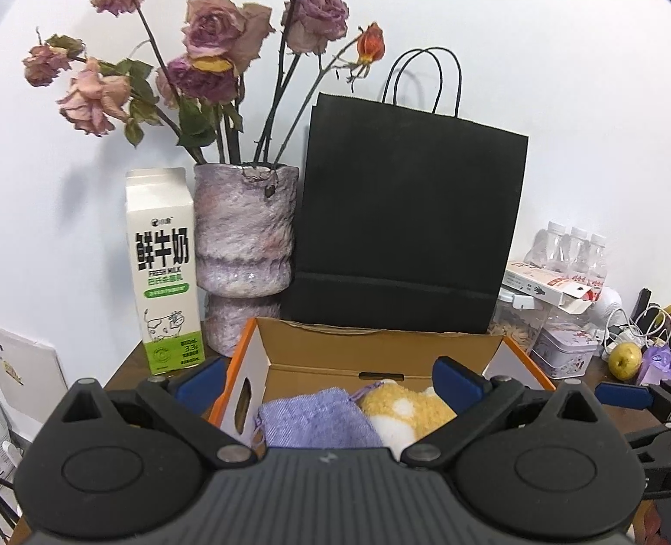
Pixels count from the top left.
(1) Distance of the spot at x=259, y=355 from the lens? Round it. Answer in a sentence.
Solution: The scene depth at the spot at x=259, y=355 is 35 cm.
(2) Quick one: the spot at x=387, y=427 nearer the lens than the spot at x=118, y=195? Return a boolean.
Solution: True
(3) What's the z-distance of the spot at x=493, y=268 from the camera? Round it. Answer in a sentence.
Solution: The spot at x=493, y=268 sits 36 cm from the camera.
